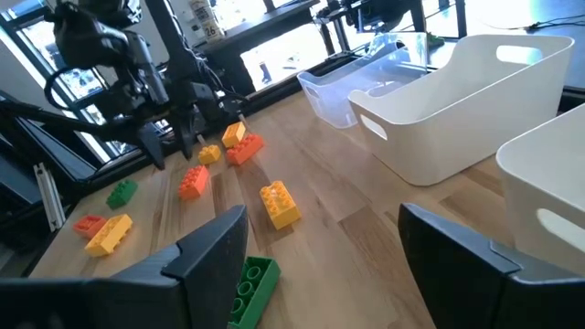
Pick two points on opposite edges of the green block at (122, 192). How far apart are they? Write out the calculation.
Actual size ≈ 6.4 cm
Edge pixels: (112, 208), (130, 181)
Apparent size = √((130 − 112)² + (208 − 181)²) = 32 px
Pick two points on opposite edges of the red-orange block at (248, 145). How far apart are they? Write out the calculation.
Actual size ≈ 7.2 cm
Edge pixels: (228, 161), (261, 137)
Apparent size = √((261 − 228)² + (161 − 137)²) = 41 px
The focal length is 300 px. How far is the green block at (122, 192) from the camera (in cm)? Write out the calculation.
Depth = focal length × actual size ÷ apparent size = 300 × 6.4 ÷ 32 = 60.0 cm
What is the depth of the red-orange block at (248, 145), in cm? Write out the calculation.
Depth = focal length × actual size ÷ apparent size = 300 × 7.2 ÷ 41 = 52.7 cm
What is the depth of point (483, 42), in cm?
37.3
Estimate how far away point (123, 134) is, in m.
0.464
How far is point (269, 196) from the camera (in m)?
0.362
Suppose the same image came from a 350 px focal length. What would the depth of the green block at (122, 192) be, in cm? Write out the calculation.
Depth = focal length × actual size ÷ apparent size = 350 × 6.4 ÷ 32 = 70.0 cm
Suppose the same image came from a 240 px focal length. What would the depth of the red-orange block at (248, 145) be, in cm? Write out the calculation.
Depth = focal length × actual size ÷ apparent size = 240 × 7.2 ÷ 41 = 42.1 cm
